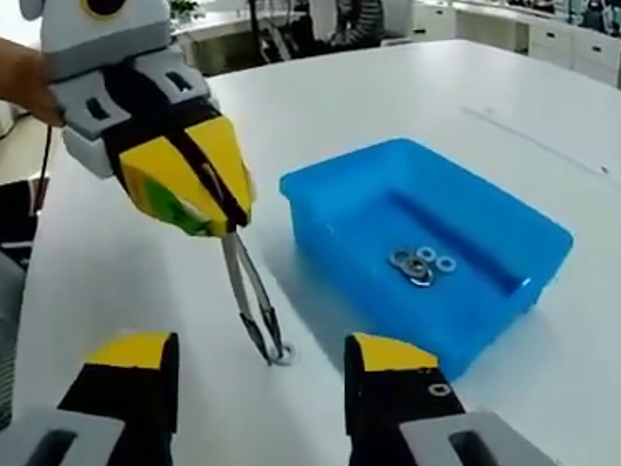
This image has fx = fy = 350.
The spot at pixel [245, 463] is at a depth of 14.0 cm.
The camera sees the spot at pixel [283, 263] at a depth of 24.9 cm.
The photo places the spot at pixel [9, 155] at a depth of 229.5 cm.
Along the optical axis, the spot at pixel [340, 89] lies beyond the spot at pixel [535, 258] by 36.9 cm.
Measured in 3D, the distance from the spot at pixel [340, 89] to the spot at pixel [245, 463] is 55.9 cm.
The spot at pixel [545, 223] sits 18.4 cm from the camera.
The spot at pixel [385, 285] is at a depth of 16.7 cm.
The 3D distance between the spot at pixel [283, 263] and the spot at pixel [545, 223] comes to 17.9 cm.
